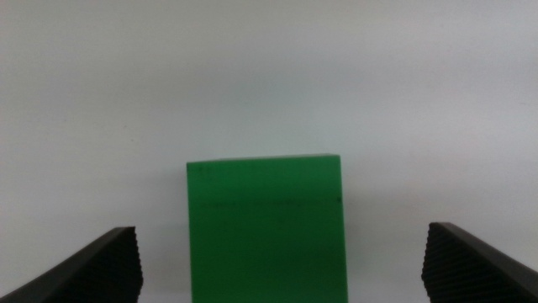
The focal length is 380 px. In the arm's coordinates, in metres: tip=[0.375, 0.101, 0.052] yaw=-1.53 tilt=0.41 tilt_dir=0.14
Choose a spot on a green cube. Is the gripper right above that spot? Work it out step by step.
Green cube: at (265, 226)
Going straight down, the gripper lands at: (286, 256)
Error right in the image: about -0.007 m
Error up in the image: about 0.009 m
Image right, in the arm's axes = (cos(yaw), sin(yaw)) = (cos(-1.53), sin(-1.53)) = (0.041, -0.999)
Image up, in the arm's axes = (-sin(yaw), cos(yaw)) = (0.999, 0.041)
Move = error right * image right + error up * image up = -0.007 * (0.041, -0.999) + 0.009 * (0.999, 0.041) = (0.009, 0.007) m
New position = tip + move = (0.375, 0.101) + (0.009, 0.007) = (0.384, 0.108) m
Distance to move = sqrt(0.009^2 + 0.007^2) = 0.011 m
Lined up (within 0.02 m)? 0.011 < 0.02, so yes
